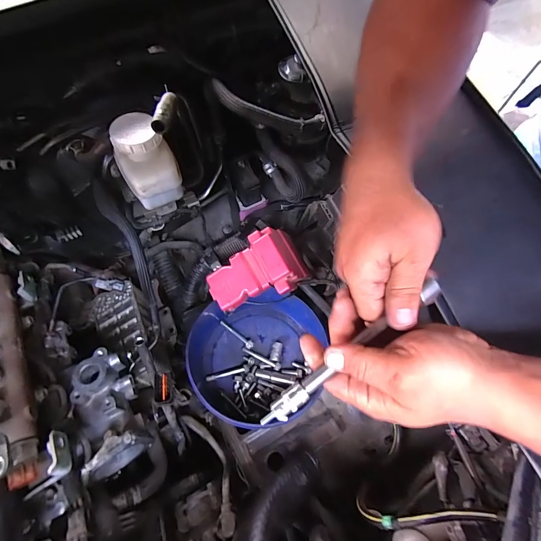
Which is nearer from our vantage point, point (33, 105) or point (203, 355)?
point (33, 105)

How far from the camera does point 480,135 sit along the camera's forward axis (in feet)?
1.126

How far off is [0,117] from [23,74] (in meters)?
0.075

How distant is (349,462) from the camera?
475 mm

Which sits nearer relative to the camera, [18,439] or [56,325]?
[18,439]

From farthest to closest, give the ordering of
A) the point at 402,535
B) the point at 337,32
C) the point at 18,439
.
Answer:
the point at 337,32
the point at 402,535
the point at 18,439

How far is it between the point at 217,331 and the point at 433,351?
15.06 inches

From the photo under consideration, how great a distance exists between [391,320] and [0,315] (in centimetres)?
42.9

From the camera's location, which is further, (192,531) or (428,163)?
(192,531)

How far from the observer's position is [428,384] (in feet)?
0.648

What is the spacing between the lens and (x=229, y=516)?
40.7cm

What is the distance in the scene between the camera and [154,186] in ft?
1.260

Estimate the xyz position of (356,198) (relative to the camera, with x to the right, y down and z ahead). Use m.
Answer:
(0.068, -0.057, 0.251)

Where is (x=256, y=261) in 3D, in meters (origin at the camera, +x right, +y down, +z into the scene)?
(-0.017, -0.011, 0.378)

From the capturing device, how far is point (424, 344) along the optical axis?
0.207 metres

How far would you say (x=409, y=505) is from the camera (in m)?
0.448

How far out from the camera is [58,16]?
0.335m

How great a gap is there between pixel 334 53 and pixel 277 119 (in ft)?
0.320

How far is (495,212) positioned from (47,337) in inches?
23.57

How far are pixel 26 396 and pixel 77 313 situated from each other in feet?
1.102

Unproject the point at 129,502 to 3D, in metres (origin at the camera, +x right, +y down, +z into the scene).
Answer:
(-0.196, 0.322, 0.440)

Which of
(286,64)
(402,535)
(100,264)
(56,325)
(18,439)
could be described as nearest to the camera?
(18,439)

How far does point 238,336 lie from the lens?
1.727ft
